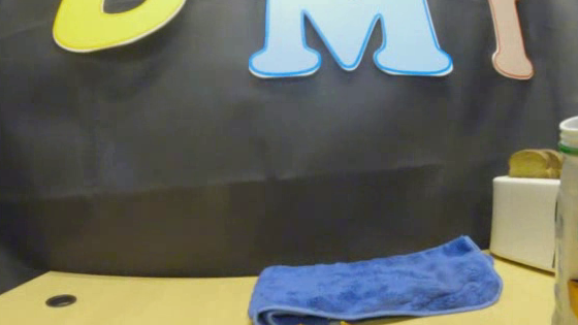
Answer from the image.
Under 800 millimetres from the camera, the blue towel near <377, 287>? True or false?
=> true
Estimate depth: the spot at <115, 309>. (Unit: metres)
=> I'd estimate 0.456 metres.
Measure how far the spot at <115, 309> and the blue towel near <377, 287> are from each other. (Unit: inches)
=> Roughly 16.9 inches in a straight line.
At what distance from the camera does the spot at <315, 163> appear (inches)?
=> The camera is 25.5 inches from the spot at <315, 163>.
